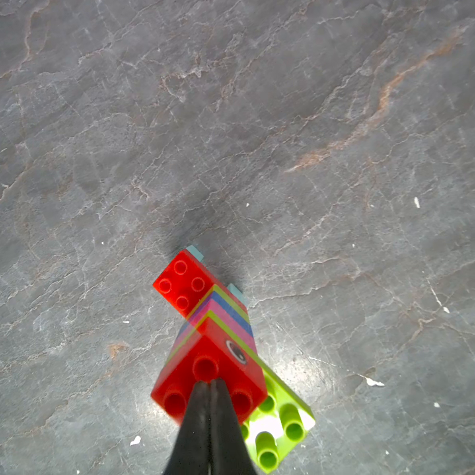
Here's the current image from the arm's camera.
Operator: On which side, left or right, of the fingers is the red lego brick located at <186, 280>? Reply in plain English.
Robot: The side of the gripper that the red lego brick located at <186, 280> is on is the left.
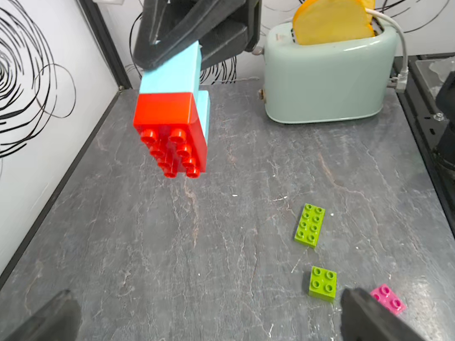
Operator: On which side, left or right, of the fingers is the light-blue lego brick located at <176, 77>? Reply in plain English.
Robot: The side of the gripper that the light-blue lego brick located at <176, 77> is on is the left.
